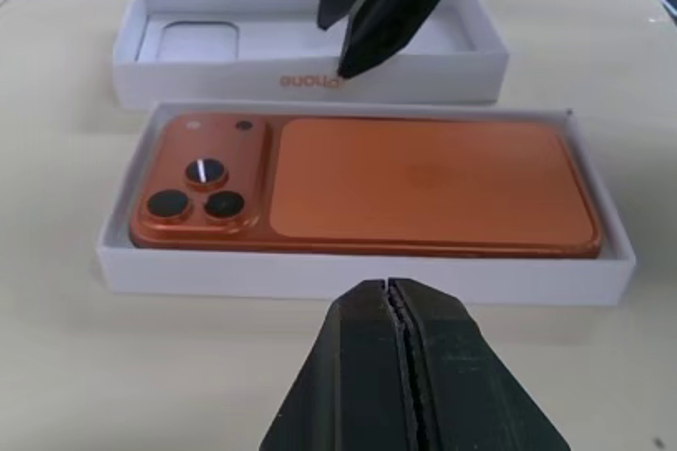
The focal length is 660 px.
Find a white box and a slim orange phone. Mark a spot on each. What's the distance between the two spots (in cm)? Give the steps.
White box: at (165, 272), depth: about 21.5 cm
Slim orange phone: at (234, 181), depth: about 23.4 cm
Difference across the image: about 3.8 cm
Depth difference = 23.4 - 21.5 = 1.9 cm
Distance = sqrt(difference across the image^2 + depth difference^2) = sqrt(3.8^2 + 1.9^2) = 4.2 cm
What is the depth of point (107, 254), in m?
0.211
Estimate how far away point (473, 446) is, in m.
0.063
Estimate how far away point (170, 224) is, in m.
0.218
